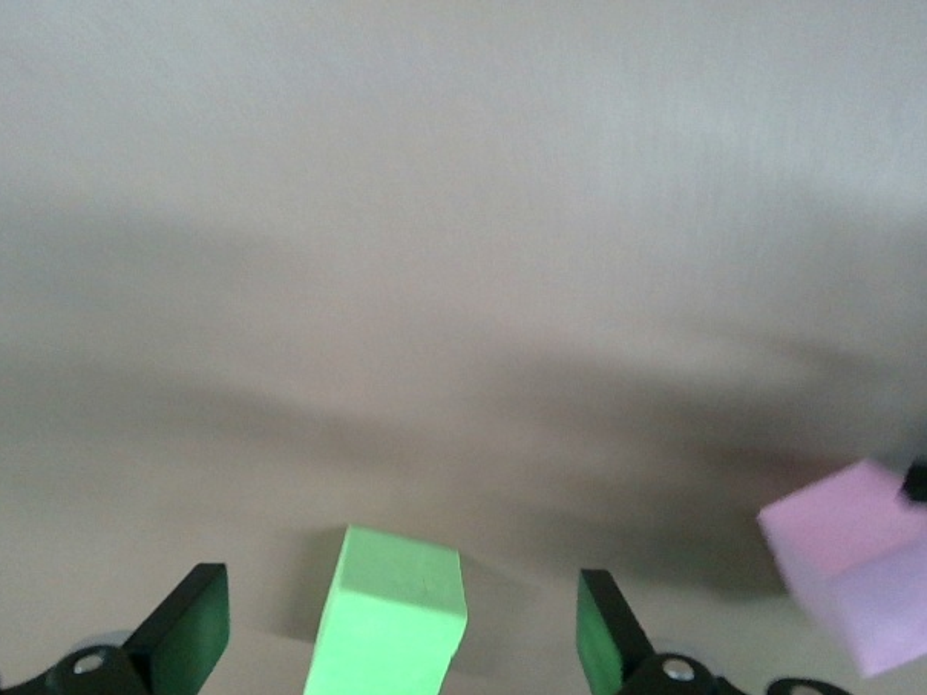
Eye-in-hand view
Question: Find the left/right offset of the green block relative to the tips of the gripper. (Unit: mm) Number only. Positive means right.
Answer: -13

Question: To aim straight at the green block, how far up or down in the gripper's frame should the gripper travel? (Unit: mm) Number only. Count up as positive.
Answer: -53

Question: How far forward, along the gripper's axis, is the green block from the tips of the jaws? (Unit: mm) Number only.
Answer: 85

